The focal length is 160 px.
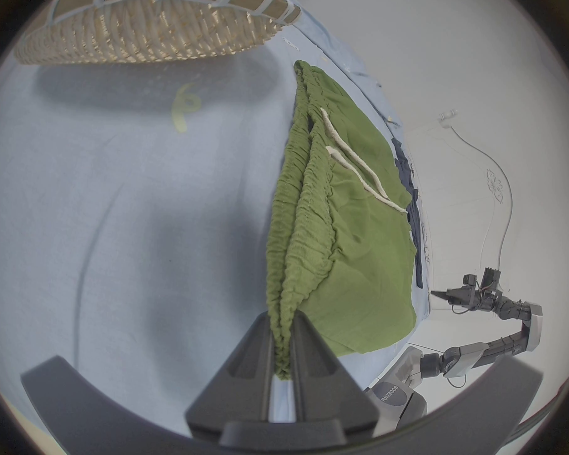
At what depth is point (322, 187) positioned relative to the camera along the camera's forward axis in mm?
118

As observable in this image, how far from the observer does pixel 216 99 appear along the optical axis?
0.342 ft

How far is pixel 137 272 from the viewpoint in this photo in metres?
0.060

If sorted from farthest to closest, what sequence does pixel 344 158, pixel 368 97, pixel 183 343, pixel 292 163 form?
pixel 368 97, pixel 344 158, pixel 292 163, pixel 183 343

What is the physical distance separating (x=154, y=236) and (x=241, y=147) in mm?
87

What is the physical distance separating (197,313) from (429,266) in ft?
3.744

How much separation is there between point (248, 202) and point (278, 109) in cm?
11.6

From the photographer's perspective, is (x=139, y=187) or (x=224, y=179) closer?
(x=139, y=187)

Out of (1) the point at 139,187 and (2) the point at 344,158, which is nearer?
(1) the point at 139,187

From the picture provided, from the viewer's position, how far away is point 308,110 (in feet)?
0.496

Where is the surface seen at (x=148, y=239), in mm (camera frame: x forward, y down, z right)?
(66, 6, -69)

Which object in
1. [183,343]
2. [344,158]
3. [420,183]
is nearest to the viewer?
[183,343]

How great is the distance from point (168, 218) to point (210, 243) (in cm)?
2.7

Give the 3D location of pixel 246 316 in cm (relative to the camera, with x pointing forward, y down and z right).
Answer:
(9.1, 5.5, -2.3)

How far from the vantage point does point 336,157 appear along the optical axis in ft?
0.492

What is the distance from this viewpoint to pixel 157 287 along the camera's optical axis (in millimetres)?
64

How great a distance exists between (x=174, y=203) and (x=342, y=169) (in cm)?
14.5

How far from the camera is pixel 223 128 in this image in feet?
0.346

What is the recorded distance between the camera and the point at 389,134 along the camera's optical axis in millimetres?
670

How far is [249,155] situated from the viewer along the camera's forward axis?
117 millimetres

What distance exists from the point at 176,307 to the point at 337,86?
38.0cm

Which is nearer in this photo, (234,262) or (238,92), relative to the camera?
(234,262)

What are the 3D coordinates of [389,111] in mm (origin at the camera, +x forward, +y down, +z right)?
(638, -604, 543)
